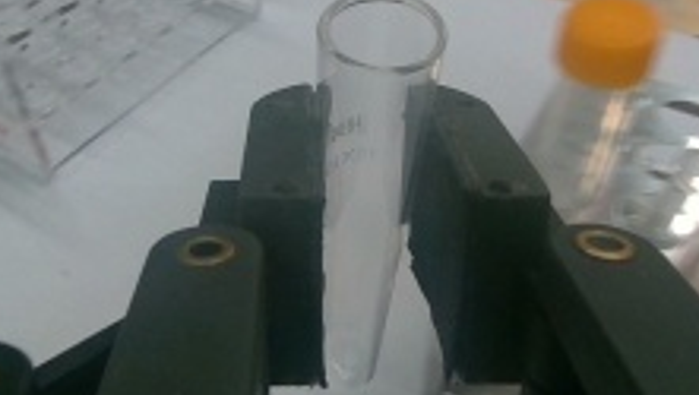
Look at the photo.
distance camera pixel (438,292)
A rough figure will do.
Looks like 9 cm.
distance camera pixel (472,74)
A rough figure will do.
Looks like 34 cm.
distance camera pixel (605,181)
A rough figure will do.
Looks like 19 cm.
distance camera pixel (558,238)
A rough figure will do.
Looks like 8 cm.
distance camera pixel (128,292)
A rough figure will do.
Looks like 25 cm.
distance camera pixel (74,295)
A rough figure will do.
Looks like 25 cm.
